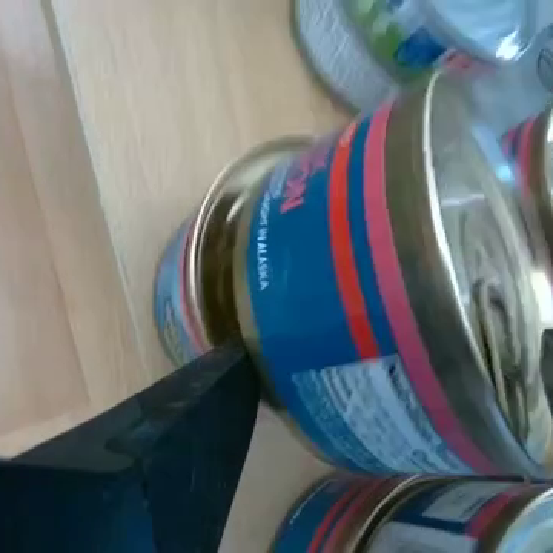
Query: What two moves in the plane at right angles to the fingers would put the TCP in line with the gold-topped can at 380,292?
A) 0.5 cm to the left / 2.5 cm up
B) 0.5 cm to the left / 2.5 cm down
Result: A
